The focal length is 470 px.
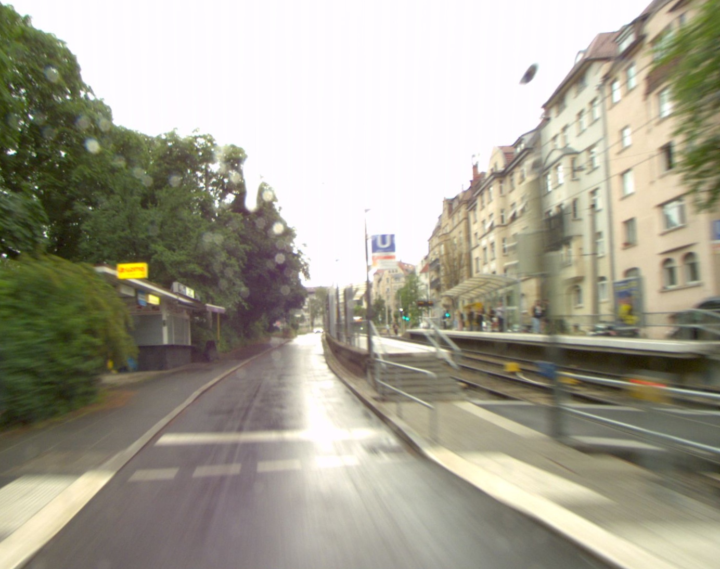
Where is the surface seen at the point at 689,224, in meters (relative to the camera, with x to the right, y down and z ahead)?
(17.51, -3.02, 30.31)

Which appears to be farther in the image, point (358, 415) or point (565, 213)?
point (565, 213)

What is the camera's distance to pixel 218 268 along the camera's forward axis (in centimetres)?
2221

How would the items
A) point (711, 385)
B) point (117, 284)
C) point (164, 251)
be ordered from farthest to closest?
1. point (164, 251)
2. point (711, 385)
3. point (117, 284)

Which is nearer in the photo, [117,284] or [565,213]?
[117,284]

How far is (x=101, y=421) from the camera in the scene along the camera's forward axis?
25.5 feet

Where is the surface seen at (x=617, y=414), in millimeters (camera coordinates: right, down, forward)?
(4778, 2552, 9905)

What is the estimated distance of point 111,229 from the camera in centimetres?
2192

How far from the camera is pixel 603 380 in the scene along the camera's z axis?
52.4 feet

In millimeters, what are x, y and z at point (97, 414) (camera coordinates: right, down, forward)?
(-5222, 2542, 8397)

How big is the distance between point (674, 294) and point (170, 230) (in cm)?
2894

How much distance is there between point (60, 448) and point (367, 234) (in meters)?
9.58

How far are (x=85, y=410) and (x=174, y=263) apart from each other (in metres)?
13.6

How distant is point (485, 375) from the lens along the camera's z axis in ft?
61.2

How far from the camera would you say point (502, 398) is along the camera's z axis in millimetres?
12958

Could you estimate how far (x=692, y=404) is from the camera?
1203 centimetres

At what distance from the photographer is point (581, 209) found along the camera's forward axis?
4146cm

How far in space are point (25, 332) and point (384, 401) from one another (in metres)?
7.73

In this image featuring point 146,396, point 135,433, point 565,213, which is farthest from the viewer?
point 565,213

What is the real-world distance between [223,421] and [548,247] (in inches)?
235

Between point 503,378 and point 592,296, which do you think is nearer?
point 503,378

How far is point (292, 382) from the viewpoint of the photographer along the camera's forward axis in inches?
599

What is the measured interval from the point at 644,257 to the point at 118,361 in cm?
3386
